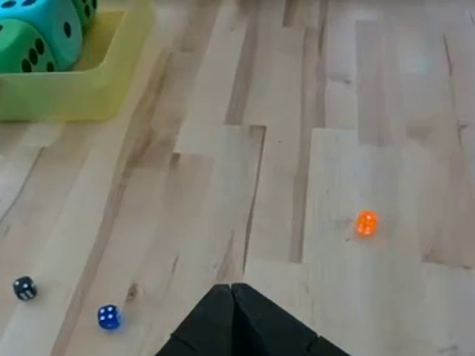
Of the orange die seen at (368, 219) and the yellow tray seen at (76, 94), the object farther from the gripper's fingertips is the yellow tray.
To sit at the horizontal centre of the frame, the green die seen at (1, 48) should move right.
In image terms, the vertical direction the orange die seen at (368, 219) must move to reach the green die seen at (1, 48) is up.
